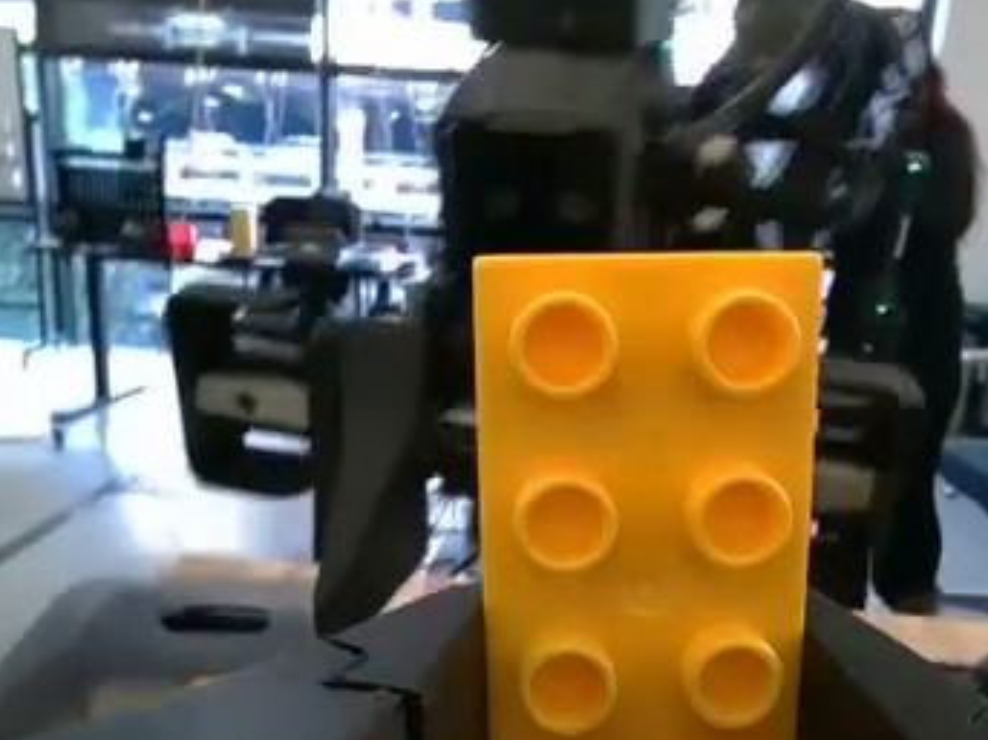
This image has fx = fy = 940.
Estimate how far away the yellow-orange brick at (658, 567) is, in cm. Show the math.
Physical span ~ 3.3 cm
Edges: (485, 567), (805, 567)
Span in pixels = 805 - 485 = 320 px
Distance = focal length * physical span / span in pixels = 940 * 3.3 / 320 = 9.7 cm
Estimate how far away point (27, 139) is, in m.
4.188
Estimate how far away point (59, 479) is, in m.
3.419
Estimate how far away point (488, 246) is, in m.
0.226
